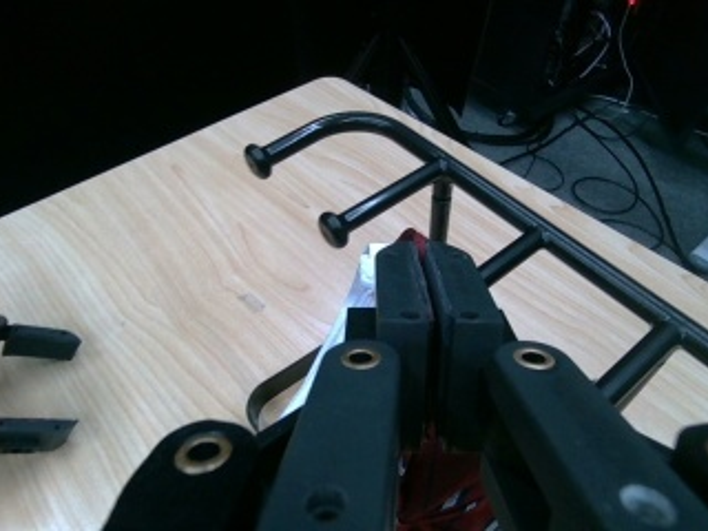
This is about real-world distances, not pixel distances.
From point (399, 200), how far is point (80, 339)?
~0.294 metres.
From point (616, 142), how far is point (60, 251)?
~1.661 metres.
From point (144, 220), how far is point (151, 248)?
~0.038 metres.
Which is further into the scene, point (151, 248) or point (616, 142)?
Point (616, 142).
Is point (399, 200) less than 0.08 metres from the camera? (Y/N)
N.
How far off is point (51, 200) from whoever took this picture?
~0.453 metres.
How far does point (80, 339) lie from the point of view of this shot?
~0.354 metres.
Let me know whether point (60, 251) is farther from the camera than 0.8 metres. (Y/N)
N.
